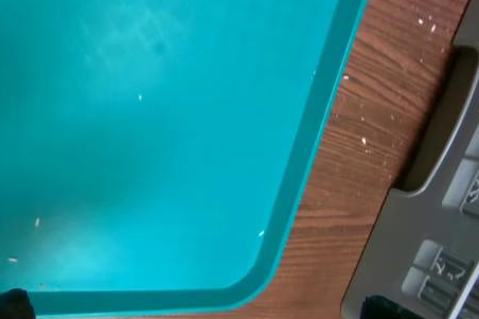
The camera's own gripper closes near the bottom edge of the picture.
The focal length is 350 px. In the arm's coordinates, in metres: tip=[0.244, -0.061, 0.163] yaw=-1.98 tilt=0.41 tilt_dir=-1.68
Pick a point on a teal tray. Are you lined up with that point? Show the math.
Teal tray: at (91, 126)
Where the gripper would land: (103, 158)
Gap right in the image ≈ -0.007 m
Gap up in the image ≈ 0.023 m
Image right, in the arm's axes = (cos(yaw), sin(yaw)) = (cos(-1.98), sin(-1.98)) = (-0.398, -0.917)
Image up, in the arm's axes = (-sin(yaw), cos(yaw)) = (0.917, -0.398)
Move = gap right * image right + gap up * image up = -0.007 * (-0.398, -0.917) + 0.023 * (0.917, -0.398) = (0.024, -0.003) m
Target = tip + move = (0.244, -0.061) + (0.024, -0.003) = (0.268, -0.064) m
Length of the move = sqrt(0.024^2 + (-0.003)^2) = 0.024 m
Lined up (within 0.02 m)? 0.024 >= 0.02, so no
